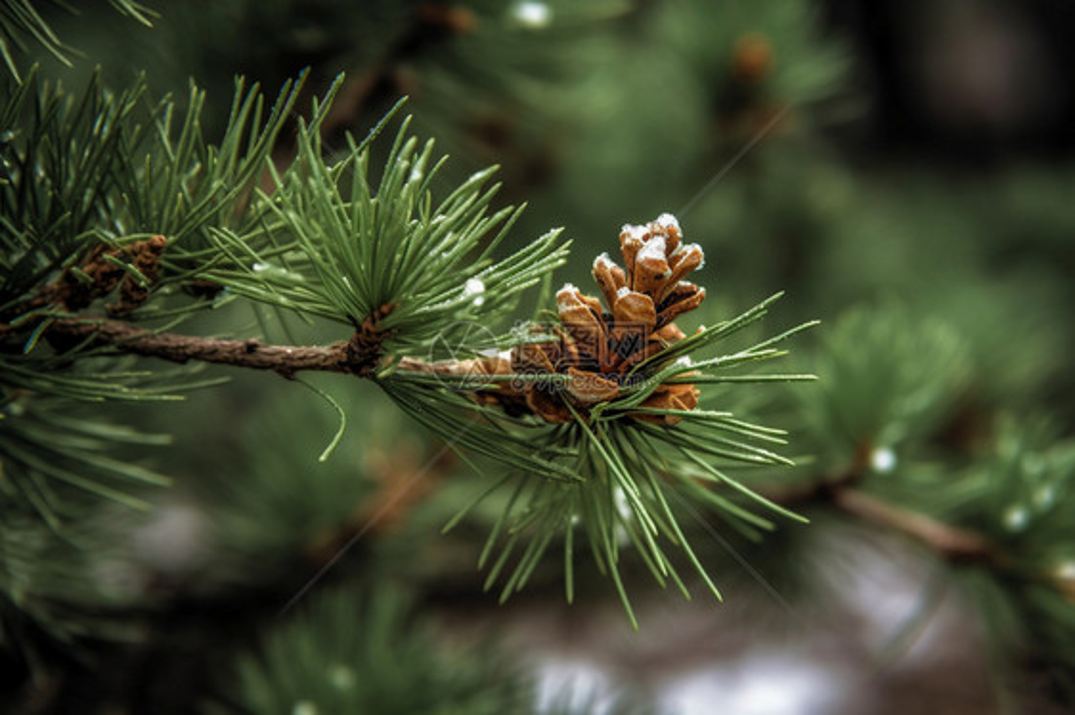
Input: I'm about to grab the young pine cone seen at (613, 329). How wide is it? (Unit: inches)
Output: Probably around 1.3 in.
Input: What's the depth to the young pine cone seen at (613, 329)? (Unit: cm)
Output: Roughly 19.2 cm from the viewpoint.
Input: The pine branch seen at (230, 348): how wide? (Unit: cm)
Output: Maybe 0.4 cm.
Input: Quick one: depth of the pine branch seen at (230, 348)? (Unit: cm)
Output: 19.3 cm.
